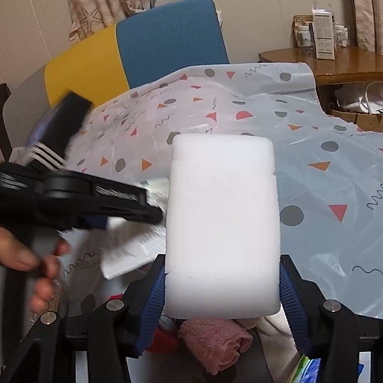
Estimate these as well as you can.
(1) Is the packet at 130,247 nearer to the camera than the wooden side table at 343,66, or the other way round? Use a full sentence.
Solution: Of the wooden side table at 343,66 and the packet at 130,247, the lower depth value goes to the packet.
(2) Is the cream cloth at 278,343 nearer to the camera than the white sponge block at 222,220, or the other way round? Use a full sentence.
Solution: Of the white sponge block at 222,220 and the cream cloth at 278,343, the lower depth value goes to the white sponge block.
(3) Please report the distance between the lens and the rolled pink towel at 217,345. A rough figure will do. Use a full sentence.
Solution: The camera sees the rolled pink towel at 217,345 at a depth of 16 centimetres.
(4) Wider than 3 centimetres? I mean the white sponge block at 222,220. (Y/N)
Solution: Y.
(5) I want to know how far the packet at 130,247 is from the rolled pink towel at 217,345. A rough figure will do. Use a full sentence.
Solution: The packet at 130,247 and the rolled pink towel at 217,345 are 11 centimetres apart.
